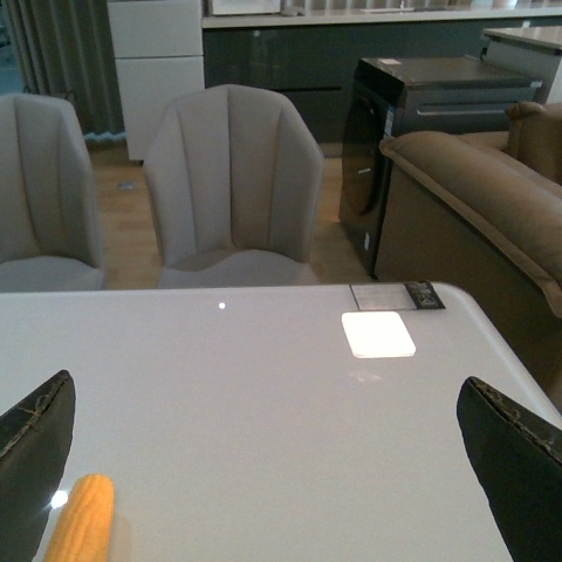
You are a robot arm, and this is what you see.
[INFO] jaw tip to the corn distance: 347 millimetres
